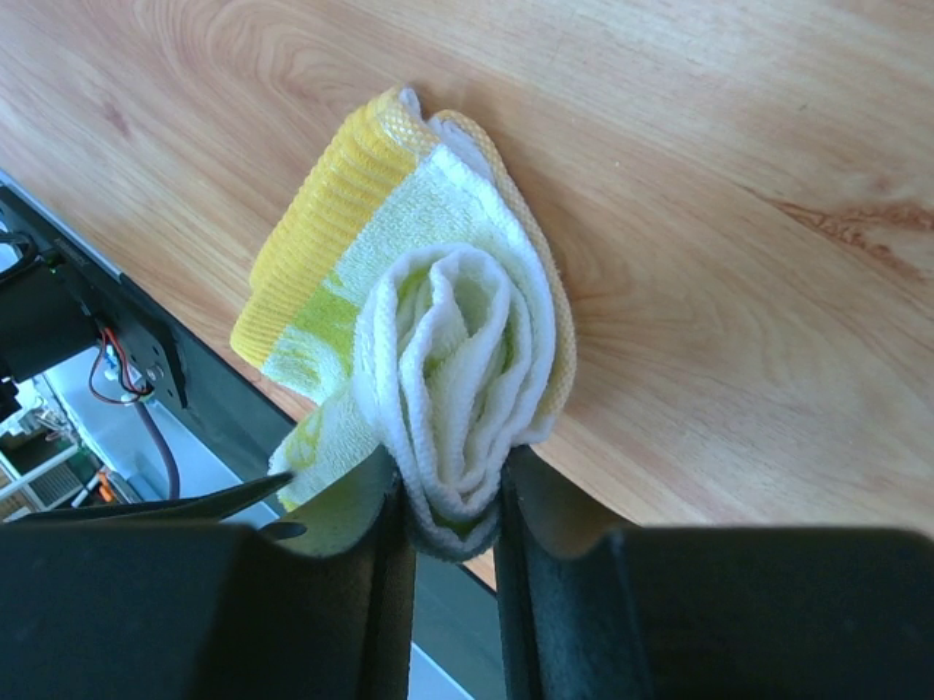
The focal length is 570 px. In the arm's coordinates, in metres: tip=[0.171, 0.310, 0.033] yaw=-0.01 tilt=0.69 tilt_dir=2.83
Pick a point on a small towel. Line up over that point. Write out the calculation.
Small towel: pixel (406, 305)
Where the gripper would land: (502, 382)
Offset right in the image ≈ -0.005 m
Offset up in the image ≈ 0.041 m
Image right, in the arm's axes = (cos(yaw), sin(yaw)) = (cos(-0.01), sin(-0.01)) = (1.000, -0.010)
Image up, in the arm's axes = (-sin(yaw), cos(yaw)) = (0.010, 1.000)
Move = offset right * image right + offset up * image up = -0.005 * (1.000, -0.010) + 0.041 * (0.010, 1.000) = (-0.005, 0.041) m
Target = tip + move = (0.171, 0.310) + (-0.005, 0.041) = (0.166, 0.351) m
Length of the move = sqrt((-0.005)^2 + 0.041^2) = 0.041 m
Lined up before the move (within 0.02 m)? 0.041 >= 0.02, so no
